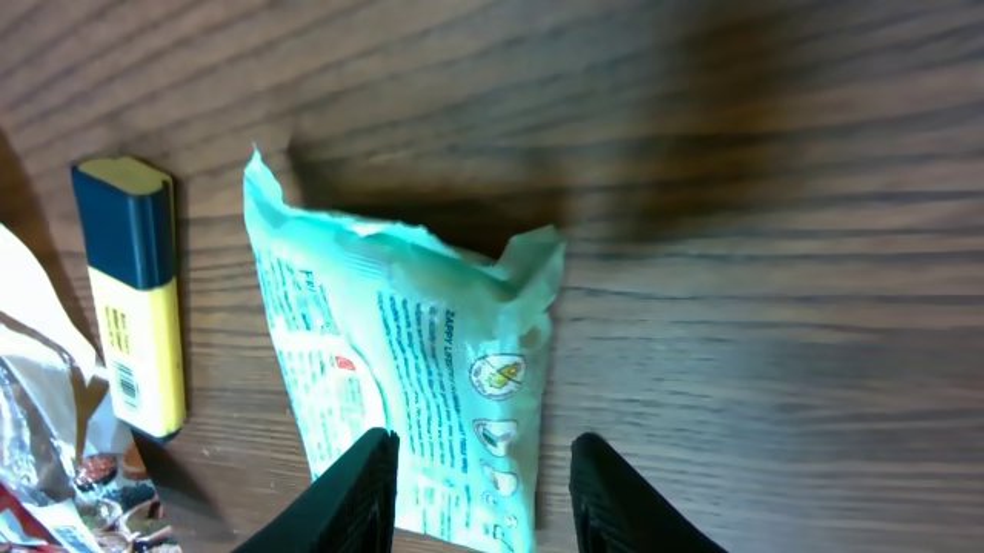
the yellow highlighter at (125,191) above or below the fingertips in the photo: Above.
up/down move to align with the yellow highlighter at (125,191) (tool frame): Up: 3.6 cm.
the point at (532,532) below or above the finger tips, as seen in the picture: Below.
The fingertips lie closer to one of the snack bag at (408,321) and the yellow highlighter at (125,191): the snack bag.
